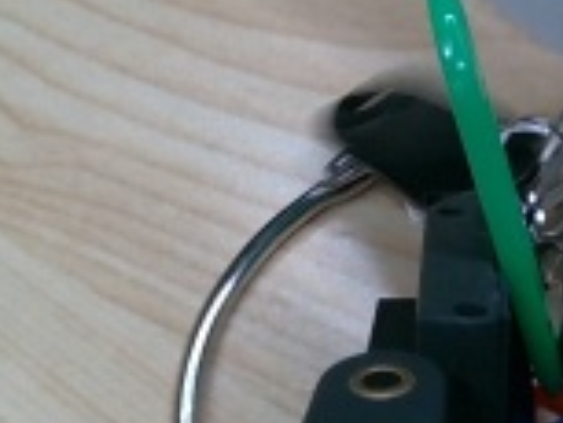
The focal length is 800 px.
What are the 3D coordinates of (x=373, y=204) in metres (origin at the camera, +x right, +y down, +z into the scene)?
(0.016, -0.001, 0.135)

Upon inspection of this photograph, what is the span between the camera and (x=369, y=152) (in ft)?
0.441

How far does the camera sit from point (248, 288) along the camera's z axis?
13.5 centimetres

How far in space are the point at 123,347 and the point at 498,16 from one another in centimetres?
9.5

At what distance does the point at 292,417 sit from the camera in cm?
12.1

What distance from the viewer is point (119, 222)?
0.148 meters

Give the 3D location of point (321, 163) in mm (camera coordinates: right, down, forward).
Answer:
(8, -9, 146)

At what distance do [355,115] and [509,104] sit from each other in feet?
0.096

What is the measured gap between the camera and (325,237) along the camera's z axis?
0.137 m

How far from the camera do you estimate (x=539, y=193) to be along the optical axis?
0.116m

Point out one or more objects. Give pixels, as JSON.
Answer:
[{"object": "steel ring", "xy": [229, 285]}, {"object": "green tag", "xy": [480, 160]}]

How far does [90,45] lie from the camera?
0.174 m

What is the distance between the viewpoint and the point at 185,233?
0.471 ft
